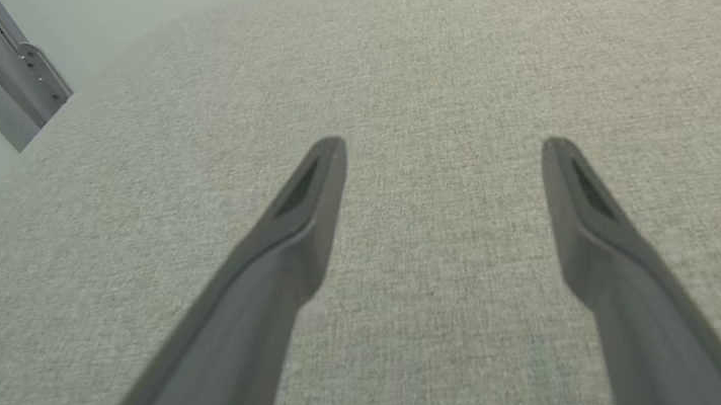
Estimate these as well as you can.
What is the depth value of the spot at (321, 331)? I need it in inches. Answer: About 6.5 in.
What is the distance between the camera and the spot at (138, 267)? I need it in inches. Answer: I'd estimate 8.2 in.
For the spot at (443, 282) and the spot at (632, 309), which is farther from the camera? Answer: I'd go with the spot at (443, 282).
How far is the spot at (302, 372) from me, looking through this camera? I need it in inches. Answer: I'd estimate 6.3 in.
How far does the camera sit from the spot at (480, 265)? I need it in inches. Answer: I'd say 6.4 in.
